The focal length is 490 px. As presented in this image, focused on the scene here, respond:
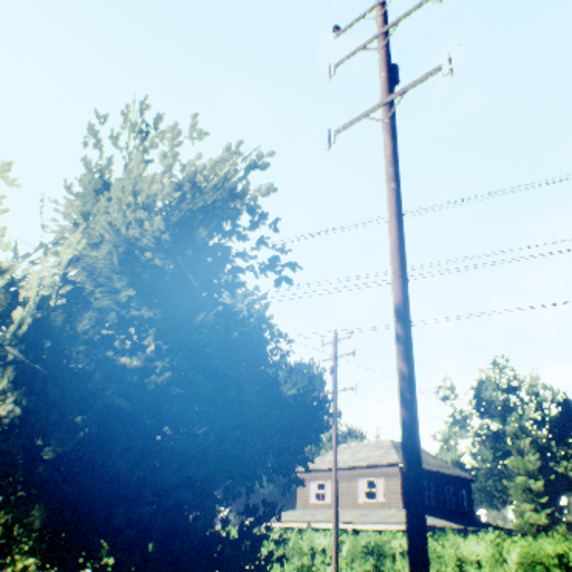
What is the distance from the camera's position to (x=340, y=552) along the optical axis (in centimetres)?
2171

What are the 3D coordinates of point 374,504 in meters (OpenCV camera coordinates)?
(6.36, 15.81, 35.64)

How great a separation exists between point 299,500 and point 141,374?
39.8 metres

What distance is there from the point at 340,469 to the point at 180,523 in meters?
35.9

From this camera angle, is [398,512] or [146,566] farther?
[398,512]

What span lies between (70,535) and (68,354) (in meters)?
1.64

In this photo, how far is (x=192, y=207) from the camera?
5347mm

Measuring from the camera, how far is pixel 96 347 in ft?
13.4

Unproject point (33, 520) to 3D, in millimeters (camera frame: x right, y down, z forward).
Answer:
(-1743, 1620, 3401)

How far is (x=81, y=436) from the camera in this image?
468cm

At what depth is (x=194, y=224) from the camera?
4.90 metres

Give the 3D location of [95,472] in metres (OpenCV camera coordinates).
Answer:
(-1.37, 1.35, 3.55)

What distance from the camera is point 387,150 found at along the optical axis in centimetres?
761

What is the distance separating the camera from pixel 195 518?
5.07 m

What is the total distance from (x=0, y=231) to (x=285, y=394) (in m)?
56.5

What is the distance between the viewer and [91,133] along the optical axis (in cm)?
593

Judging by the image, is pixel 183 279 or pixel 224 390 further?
pixel 183 279

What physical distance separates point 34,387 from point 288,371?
60.0 m

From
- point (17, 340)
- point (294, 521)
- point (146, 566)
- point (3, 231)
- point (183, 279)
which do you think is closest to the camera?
point (17, 340)

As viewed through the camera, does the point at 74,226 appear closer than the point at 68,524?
No

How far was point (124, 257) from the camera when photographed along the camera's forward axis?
480 centimetres

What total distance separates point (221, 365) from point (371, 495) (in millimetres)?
37644

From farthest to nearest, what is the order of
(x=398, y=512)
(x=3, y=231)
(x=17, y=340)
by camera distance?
(x=398, y=512) > (x=3, y=231) > (x=17, y=340)
